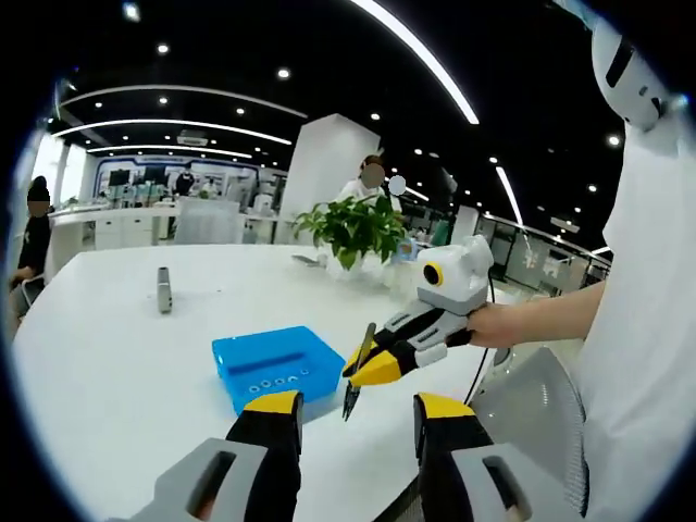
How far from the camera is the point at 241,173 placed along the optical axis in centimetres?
408.0

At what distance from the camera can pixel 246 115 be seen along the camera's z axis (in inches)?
123.42

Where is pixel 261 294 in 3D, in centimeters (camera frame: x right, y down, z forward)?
(-27.2, 3.0, 58.2)

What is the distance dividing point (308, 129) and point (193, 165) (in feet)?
8.99

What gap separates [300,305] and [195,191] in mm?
5022

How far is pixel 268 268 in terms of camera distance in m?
0.80

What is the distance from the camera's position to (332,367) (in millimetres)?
328

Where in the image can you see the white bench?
(121, 359)

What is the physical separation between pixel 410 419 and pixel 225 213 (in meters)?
1.59

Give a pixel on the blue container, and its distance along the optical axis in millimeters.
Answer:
(271, 350), 341 millimeters

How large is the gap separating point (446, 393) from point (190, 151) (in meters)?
5.67

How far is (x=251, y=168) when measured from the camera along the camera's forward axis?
4.16m

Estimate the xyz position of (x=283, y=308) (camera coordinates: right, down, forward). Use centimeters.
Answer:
(-19.2, 6.1, 53.9)

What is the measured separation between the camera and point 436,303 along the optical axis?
0.25m

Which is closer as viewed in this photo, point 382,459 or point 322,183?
point 382,459

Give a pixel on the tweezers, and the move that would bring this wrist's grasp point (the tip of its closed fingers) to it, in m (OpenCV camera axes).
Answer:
(350, 398), offset (-0.015, 0.060, 0.099)

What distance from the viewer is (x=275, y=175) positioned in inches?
176.69

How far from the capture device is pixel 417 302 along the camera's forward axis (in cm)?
27.7

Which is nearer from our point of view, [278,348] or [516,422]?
[516,422]

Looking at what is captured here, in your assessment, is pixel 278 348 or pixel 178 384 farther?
pixel 278 348
